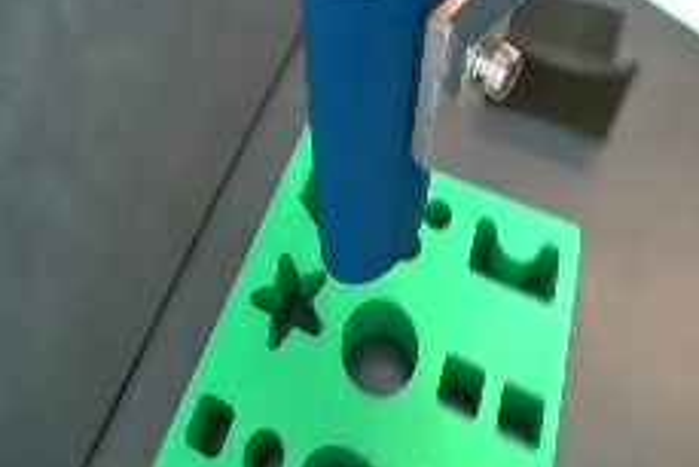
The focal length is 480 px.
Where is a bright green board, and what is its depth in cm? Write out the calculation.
Pixel: (480, 309)
Edge pixels: (225, 315), (553, 441)
Size in pixels = sqrt((553 - 225)**2 + (441 - 315)**2) = 351 px
Physical size ~ 22.5 cm
Distance from the camera = focal length * physical size / size in pixels = 480 * 22.5 / 351 = 30.8 cm
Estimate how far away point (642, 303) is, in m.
0.383
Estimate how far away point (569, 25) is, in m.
0.497
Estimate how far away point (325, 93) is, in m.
0.140
